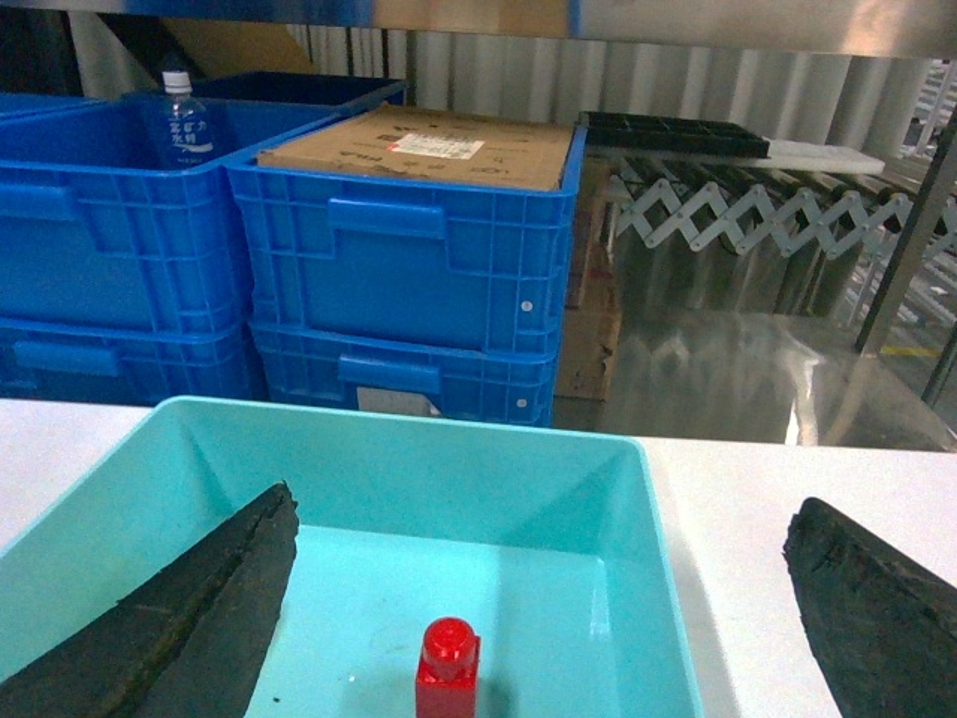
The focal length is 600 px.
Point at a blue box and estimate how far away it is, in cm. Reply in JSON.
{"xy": [598, 524], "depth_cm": 41.1}
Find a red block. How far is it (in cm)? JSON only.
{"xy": [447, 673], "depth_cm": 29.8}
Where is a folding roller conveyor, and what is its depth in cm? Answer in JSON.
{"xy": [731, 217], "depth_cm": 142.0}
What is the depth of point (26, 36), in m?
1.109
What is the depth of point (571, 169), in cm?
60.9
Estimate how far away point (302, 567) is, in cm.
40.6
